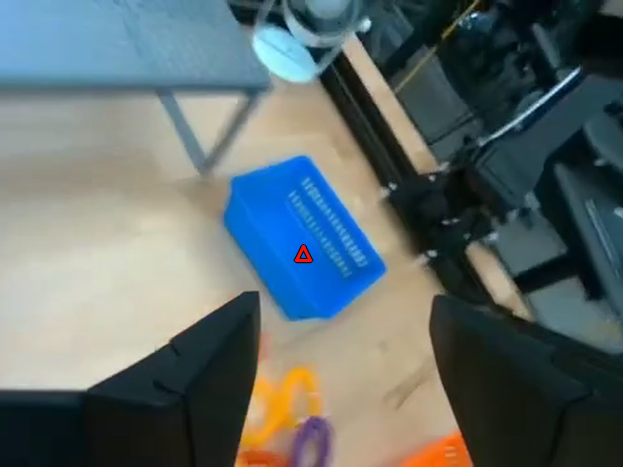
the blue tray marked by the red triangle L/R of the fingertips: left
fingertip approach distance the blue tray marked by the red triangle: 0.38 m
